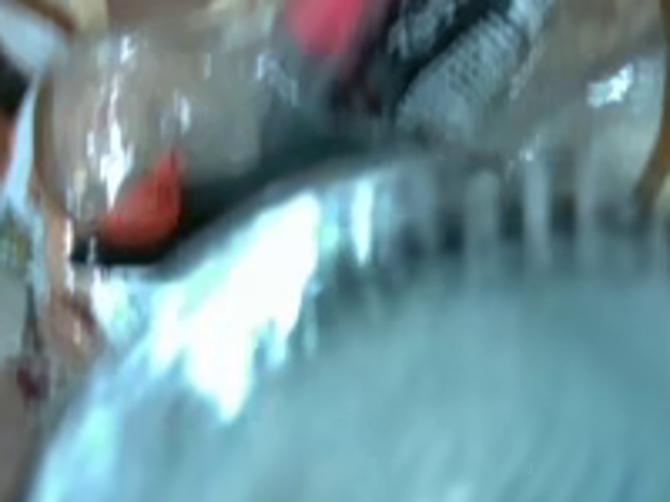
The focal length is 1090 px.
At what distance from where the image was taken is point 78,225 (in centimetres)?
23.2

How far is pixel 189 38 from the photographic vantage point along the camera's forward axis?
25.5 cm

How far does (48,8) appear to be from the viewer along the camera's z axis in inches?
10.26

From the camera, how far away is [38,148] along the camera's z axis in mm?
243

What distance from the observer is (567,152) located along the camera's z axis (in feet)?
0.710

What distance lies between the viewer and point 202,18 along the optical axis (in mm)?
272

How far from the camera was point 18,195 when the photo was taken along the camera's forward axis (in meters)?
0.241

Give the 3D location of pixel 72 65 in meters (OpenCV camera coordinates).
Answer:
(-0.054, -0.038, 0.251)

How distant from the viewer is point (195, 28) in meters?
0.266

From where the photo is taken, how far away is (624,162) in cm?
21.4
